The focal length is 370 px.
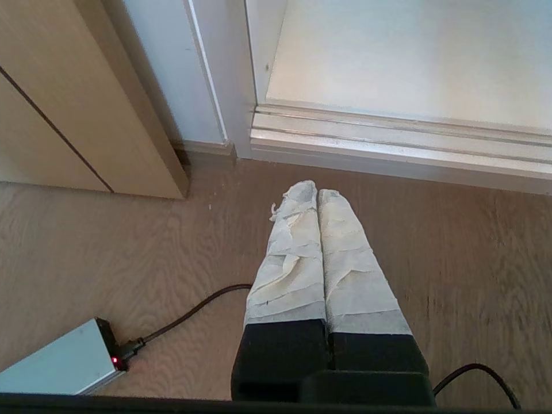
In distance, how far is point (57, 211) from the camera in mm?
777

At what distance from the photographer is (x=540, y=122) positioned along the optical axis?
769 mm

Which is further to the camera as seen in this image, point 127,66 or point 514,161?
point 514,161

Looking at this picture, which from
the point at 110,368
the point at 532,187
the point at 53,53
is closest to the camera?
the point at 53,53

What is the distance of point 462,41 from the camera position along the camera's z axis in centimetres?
87.1

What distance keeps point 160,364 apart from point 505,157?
0.768m

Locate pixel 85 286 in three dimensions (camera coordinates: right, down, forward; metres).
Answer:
(-0.362, 0.151, 0.705)

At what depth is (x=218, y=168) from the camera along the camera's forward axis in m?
0.820

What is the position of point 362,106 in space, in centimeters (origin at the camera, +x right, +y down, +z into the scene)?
(18.6, -21.7, 80.1)

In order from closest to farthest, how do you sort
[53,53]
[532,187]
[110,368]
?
[53,53] → [110,368] → [532,187]

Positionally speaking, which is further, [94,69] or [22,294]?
[22,294]

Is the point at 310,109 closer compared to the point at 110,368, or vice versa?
the point at 110,368

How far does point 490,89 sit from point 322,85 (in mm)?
368

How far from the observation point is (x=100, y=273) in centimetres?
71.6

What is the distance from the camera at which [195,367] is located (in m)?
0.637

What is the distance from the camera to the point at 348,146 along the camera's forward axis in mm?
766

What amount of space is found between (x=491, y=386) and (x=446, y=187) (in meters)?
0.388

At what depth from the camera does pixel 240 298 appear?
0.680 m

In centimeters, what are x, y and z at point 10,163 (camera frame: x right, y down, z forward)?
(-50.6, -8.3, 70.3)

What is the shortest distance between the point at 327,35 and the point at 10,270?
853mm

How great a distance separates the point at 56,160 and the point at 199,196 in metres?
0.271

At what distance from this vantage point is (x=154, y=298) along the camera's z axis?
0.692 m

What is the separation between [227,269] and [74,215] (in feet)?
1.138
